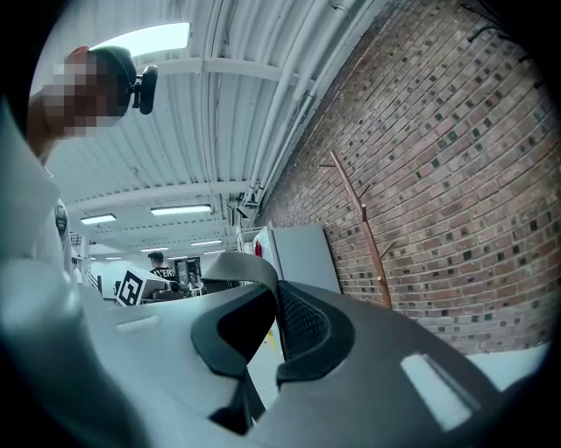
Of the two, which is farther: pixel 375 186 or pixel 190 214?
pixel 190 214

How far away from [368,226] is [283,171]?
1683mm

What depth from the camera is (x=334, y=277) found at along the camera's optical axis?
1043 millimetres

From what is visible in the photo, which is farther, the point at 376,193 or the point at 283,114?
the point at 283,114

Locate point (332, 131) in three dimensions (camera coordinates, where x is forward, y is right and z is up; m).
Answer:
(0.982, 0.454, 0.777)

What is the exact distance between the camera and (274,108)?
3.304ft

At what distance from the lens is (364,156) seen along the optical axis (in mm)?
772

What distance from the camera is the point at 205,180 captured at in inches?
90.23

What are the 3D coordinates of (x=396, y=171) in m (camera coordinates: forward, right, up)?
(0.592, 0.670, 0.282)

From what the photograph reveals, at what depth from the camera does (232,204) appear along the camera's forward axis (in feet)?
10.12

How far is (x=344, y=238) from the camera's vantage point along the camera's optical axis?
40.44 inches

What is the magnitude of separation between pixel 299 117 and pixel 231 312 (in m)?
1.54

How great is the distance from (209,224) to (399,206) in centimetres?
454.4

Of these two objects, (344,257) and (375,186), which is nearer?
(375,186)

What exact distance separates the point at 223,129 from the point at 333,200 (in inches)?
63.95

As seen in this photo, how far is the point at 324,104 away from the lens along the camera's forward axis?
982mm

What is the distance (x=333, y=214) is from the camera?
44.31 inches
